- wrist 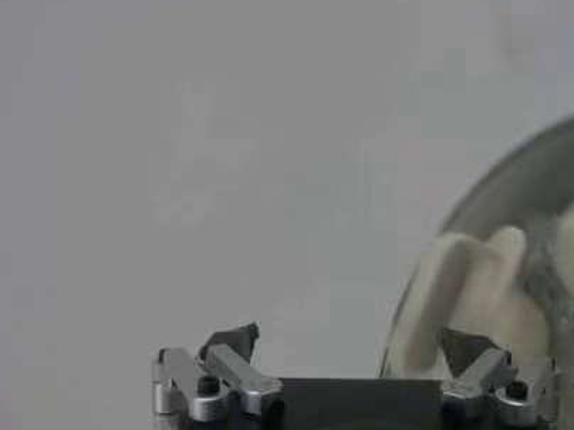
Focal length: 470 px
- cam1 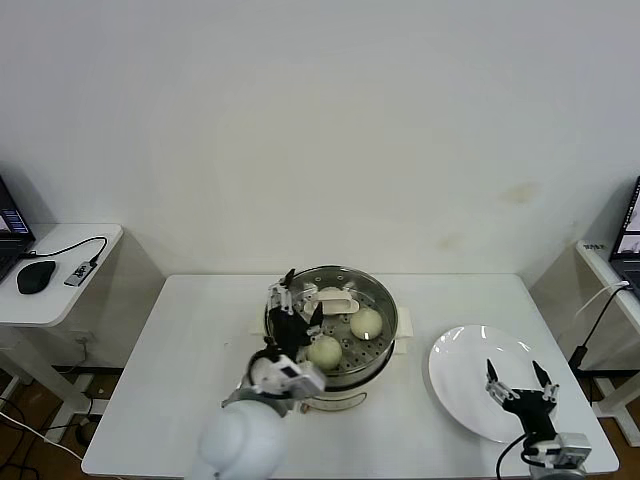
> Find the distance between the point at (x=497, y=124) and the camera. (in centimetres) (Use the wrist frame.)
Roughly 57.4 cm.
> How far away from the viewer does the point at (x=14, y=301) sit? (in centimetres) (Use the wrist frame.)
Depth: 52.3 cm.
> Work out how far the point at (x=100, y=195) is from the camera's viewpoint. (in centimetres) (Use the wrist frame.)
Approximately 52.8 cm.
